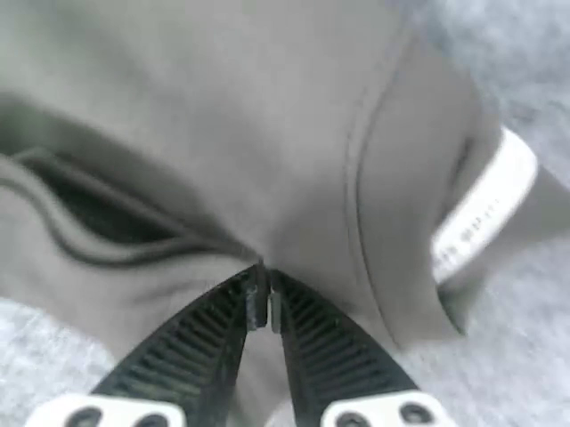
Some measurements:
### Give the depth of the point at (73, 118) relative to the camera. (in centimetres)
11.7 cm.

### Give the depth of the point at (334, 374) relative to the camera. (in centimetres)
8.7 cm.

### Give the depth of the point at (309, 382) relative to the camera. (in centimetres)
8.4 cm.

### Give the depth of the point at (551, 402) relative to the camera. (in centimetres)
17.1 cm.

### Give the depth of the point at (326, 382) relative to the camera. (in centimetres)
8.5 cm.

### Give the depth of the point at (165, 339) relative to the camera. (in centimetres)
9.4 cm.

